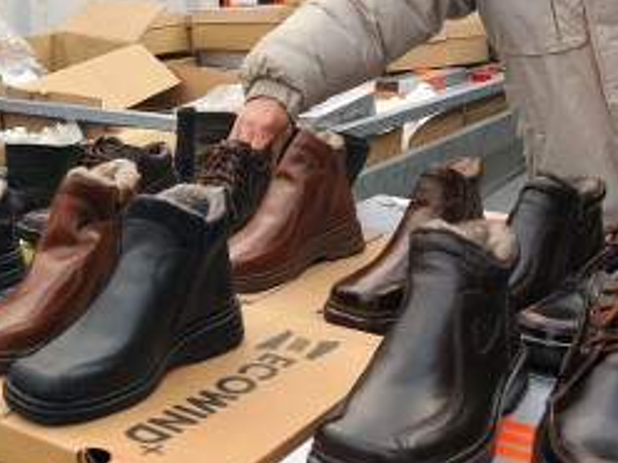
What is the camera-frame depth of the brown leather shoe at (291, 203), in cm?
164.8
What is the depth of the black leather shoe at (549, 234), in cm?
139.2
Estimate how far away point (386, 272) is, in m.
1.455
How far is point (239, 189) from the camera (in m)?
1.690
